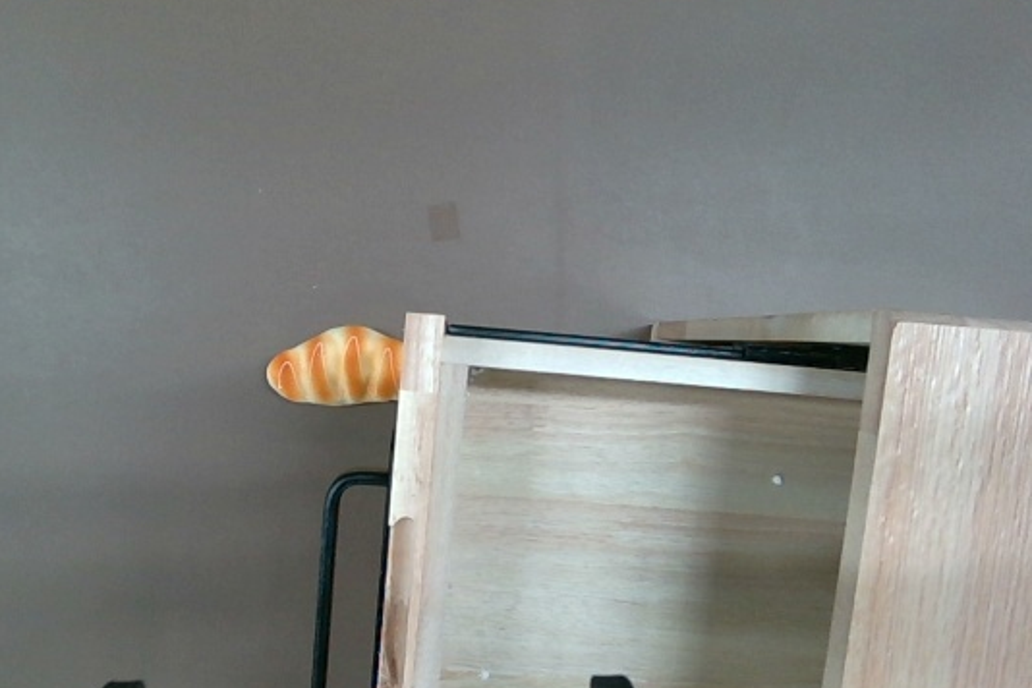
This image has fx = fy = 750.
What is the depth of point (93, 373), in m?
0.630
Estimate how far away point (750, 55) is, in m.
0.600
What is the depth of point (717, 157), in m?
0.609
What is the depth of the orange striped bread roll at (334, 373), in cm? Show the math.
Physical size ≈ 6.0 cm
Endpoints: (334, 329), (334, 404)
Size in the image = 404 - 329 = 75 px
Depth = focal length × physical size / size in the image = 750 × 6.0 / 75 = 60.0 cm
